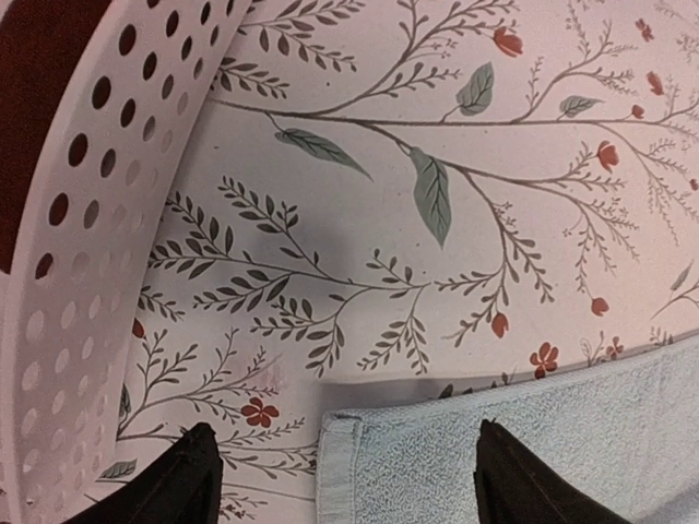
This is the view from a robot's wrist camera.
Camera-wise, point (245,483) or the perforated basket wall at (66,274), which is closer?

The perforated basket wall at (66,274).

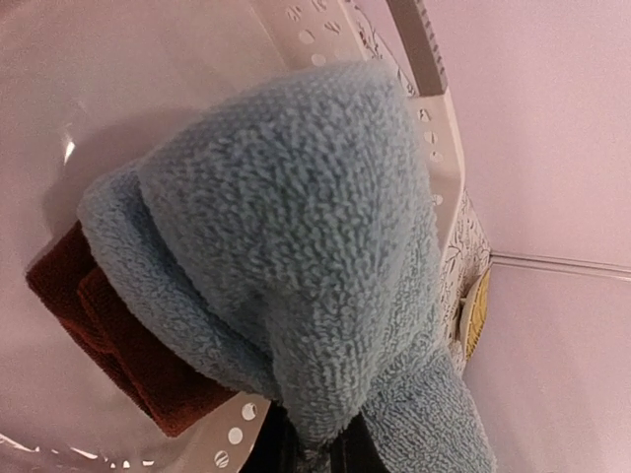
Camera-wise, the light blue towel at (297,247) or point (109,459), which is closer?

The light blue towel at (297,247).

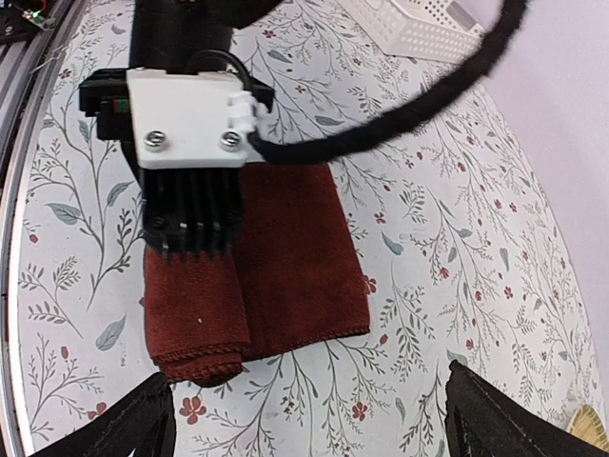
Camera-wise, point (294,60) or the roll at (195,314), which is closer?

The roll at (195,314).

